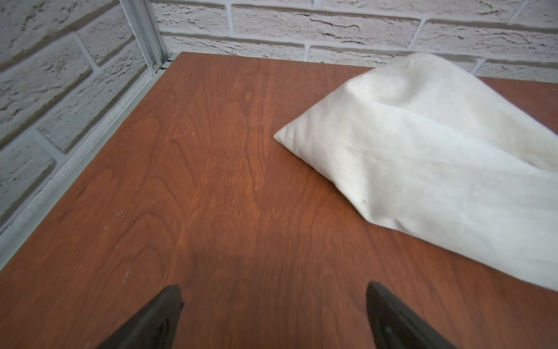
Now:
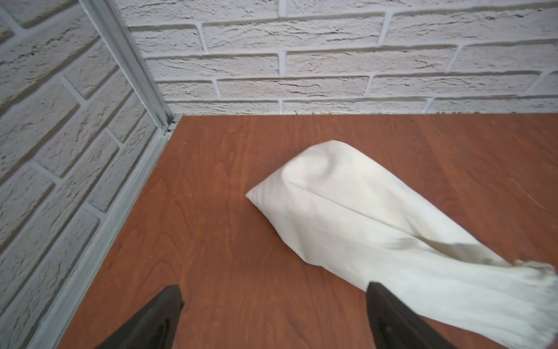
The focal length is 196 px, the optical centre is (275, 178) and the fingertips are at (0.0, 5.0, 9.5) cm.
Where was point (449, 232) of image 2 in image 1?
out of view
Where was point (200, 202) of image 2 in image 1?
[207, 143]
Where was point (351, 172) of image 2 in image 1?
[449, 91]
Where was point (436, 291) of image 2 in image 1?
out of view
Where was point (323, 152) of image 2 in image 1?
[397, 71]
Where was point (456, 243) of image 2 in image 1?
out of view
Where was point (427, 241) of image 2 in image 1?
out of view
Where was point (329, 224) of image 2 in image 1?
[441, 148]
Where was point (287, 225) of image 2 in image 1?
[353, 162]
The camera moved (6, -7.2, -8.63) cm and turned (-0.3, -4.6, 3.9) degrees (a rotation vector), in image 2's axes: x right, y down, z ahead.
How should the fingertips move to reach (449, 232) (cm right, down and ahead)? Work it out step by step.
In image 1: out of view, so can't triangulate
Estimated depth ~ 21.4 cm
Right of the camera ~ 19.2 cm
Down from the camera ~ 5.5 cm
From the fingertips = (right, down, depth) - fingertips = (19.2, 5.5, 21.4) - (0.0, 5.0, 9.5) = (19.2, 0.5, 11.9) cm
Between the fingers? no
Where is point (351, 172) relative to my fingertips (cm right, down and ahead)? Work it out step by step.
In image 1: (449, 91)
Lens distortion: small
Corrected for the turn = (449, 91) rotated by (0.3, 4.6, -3.9) degrees = (473, 70)
Shift in x = 473 - 351 = 122 px
Pixels from centre = 473 - 275 = 198 px
Depth = (focal length * move right - pixels from centre * move ahead) / shift = (196 * 6 - 198 * (-8.63)) / 122 = (1176 - (-1708.74)) / 122 = 2884.74 / 122 = 23.6 cm
Right of the camera = (x - centre x) * depth / focal length = (351 - 275) * 23.6 / 196 = 9.2 cm
Down from the camera = (y - centre y) * depth / focal length = (172 - 178) * 23.6 / 196 = -0.7 cm
From the fingertips = (right, down, depth) - fingertips = (9.2, -0.7, 23.6) - (0.0, 5.0, 9.5) = (9.2, -5.7, 14.1) cm
Between the fingers? no
